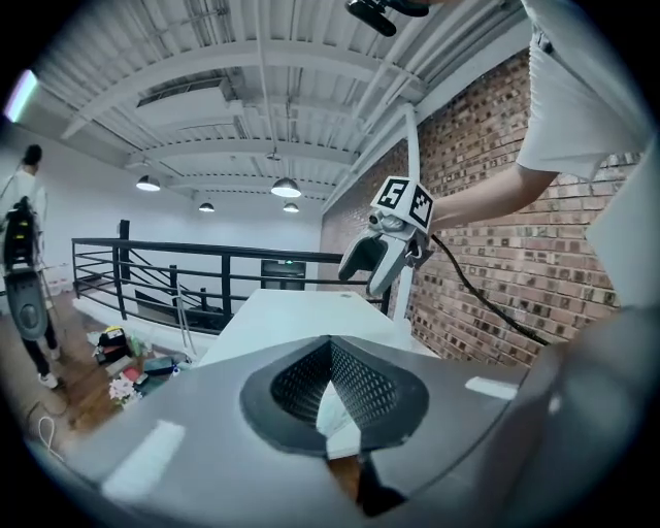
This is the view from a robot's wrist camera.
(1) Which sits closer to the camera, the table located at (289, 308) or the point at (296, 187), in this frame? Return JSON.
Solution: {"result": "table located at (289, 308)"}
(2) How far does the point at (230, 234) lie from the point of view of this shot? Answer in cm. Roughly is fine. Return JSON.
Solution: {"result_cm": 535}
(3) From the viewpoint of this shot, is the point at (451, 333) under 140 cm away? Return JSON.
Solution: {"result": true}
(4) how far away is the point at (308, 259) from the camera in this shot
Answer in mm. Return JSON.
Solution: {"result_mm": 1267}
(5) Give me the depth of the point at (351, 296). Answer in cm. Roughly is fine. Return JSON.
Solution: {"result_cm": 89}
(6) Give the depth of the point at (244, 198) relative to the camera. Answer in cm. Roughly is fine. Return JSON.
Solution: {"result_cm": 529}
